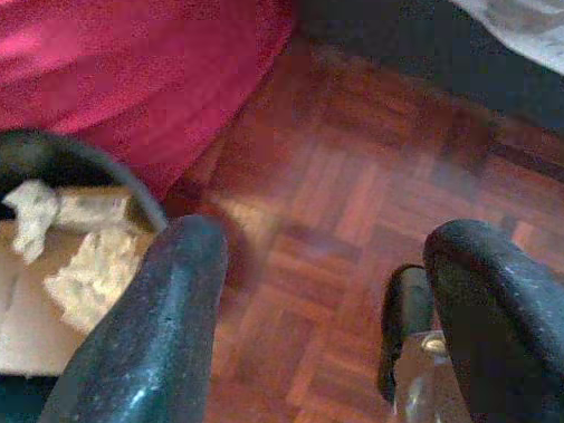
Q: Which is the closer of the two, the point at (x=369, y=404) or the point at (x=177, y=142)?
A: point at (x=177, y=142)
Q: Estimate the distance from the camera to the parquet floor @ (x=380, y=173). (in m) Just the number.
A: 0.654
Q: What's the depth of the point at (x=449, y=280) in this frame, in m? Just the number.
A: 0.092
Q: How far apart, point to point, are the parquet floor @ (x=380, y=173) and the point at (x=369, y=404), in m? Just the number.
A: 0.332
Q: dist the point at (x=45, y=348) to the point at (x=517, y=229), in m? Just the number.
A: 0.629
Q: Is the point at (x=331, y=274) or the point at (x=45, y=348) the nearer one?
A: point at (x=45, y=348)
